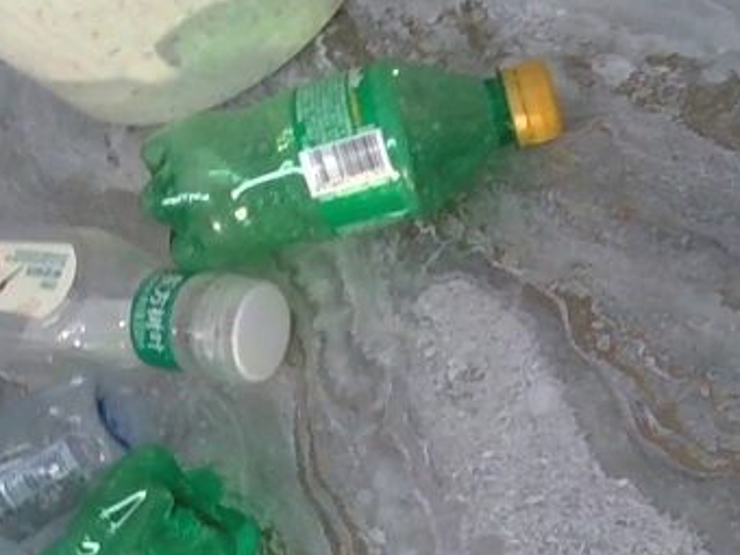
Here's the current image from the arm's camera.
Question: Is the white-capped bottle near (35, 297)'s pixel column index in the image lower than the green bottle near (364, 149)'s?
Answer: Yes.

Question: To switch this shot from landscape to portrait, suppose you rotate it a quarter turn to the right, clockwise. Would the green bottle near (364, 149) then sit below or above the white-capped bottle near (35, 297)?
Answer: Below.

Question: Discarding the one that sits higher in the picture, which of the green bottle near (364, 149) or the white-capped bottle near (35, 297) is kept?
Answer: The white-capped bottle.

